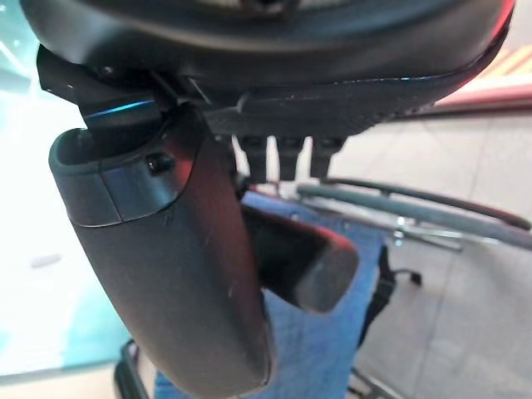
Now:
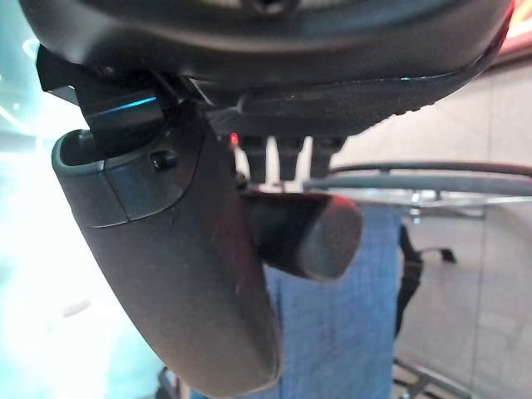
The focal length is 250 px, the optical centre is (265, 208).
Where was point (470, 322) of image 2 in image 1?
[422, 342]
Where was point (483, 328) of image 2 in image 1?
[433, 350]
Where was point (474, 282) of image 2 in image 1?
[433, 306]
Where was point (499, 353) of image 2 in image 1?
[443, 376]
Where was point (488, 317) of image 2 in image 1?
[439, 340]
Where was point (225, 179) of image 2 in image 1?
on the gripper
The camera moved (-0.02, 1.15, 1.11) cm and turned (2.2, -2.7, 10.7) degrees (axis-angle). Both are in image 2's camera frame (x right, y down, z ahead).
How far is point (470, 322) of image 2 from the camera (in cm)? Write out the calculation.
In image 1: (422, 342)
Lens distortion: small
Without the rotation = (422, 342) rotated by (-2.2, 2.7, -10.7) degrees = (467, 325)
Parallax in x = 467 - 470 = -3 px, too small to triangulate
Depth by eye ≈ 63.0 cm
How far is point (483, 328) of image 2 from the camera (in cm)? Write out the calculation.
In image 1: (433, 350)
Lens distortion: small
Without the rotation = (433, 350) rotated by (-2.2, 2.7, -10.7) degrees = (481, 331)
Parallax in y = 331 - 328 = 3 px, too small to triangulate
Depth by eye ≈ 60.6 cm
